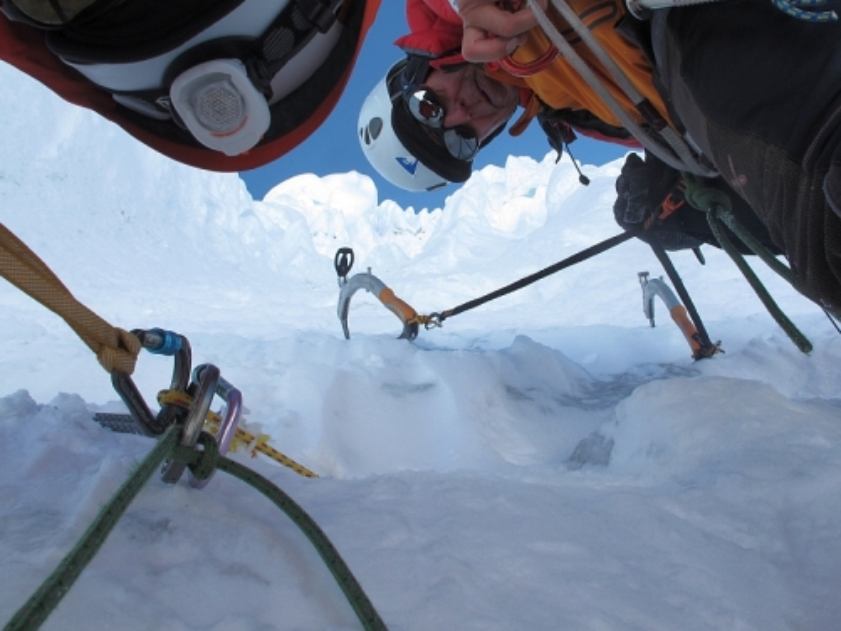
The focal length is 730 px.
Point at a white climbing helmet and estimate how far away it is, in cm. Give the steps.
Location: (407, 136)
Edge pixels: (380, 81), (432, 190)
Apparent size = √((432 − 380)² + (190 − 81)²) = 121 px
True size ≈ 25.4 cm
Depth = focal length × true size / apparent size = 730 × 25.4 / 121 = 153.2 cm
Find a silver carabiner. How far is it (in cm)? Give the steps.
Location: (225, 423)
Edge pixels: (205, 485), (232, 386)
Apparent size = √((232 − 205)² + (485 − 386)²) = 103 px
True size ≈ 8.6 cm
Depth = focal length × true size / apparent size = 730 × 8.6 / 103 = 61.0 cm
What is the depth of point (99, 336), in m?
0.51
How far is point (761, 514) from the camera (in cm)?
63.8
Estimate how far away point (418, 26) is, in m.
1.16
